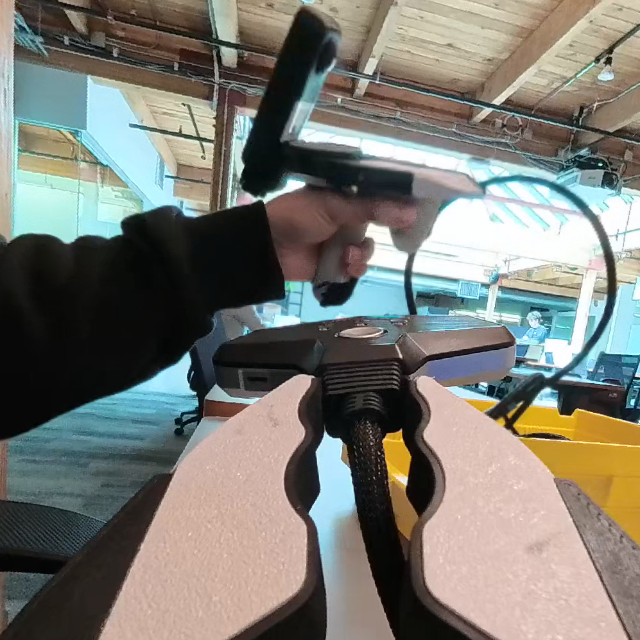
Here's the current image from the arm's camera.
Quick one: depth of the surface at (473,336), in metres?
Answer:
0.158 m
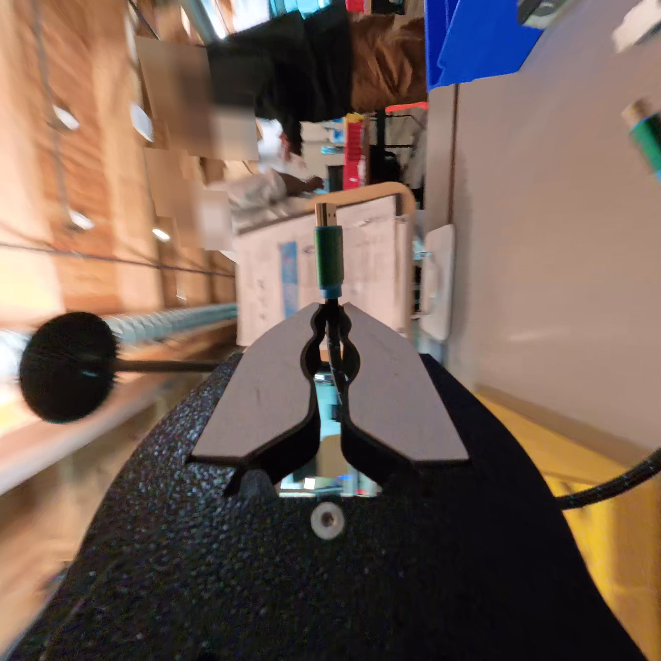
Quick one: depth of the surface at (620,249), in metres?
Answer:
0.212 m
